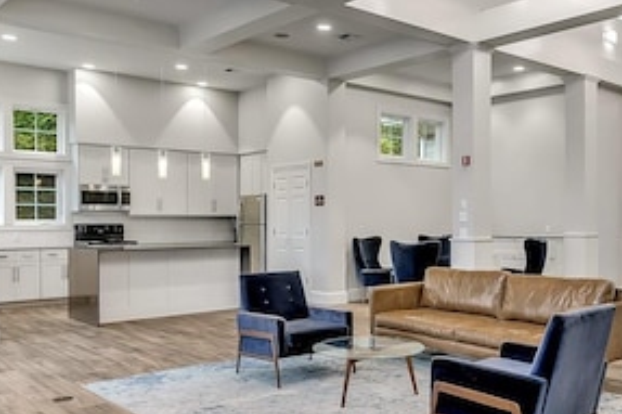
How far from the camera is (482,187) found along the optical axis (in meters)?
7.46

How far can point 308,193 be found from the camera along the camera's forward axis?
9.88 m

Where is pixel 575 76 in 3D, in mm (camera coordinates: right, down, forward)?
(3758, -1838, 8809)

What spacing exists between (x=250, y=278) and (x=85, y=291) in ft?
11.8

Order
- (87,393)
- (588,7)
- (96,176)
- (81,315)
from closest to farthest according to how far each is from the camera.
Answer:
(87,393) < (588,7) < (81,315) < (96,176)

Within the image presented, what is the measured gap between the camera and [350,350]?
4.31m

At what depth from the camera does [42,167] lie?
10647 mm

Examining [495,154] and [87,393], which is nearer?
[87,393]

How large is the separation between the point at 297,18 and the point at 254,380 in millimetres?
3762

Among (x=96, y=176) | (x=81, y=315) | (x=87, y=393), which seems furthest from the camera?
(x=96, y=176)

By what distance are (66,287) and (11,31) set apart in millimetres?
3909

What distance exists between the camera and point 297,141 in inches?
399

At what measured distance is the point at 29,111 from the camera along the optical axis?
1058 centimetres

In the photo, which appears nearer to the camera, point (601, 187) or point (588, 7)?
point (588, 7)

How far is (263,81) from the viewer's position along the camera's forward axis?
35.6 feet

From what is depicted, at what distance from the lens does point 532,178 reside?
10879mm

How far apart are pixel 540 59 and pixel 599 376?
590cm

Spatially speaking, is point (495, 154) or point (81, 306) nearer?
point (81, 306)

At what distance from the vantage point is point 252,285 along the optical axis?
5.60 meters

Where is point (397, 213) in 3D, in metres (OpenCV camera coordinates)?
(1.45, 0.12, 10.41)

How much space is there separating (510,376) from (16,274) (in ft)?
29.2

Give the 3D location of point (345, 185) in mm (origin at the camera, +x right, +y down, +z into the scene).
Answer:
(559, -302, 9621)

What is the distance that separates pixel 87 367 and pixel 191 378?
1129mm
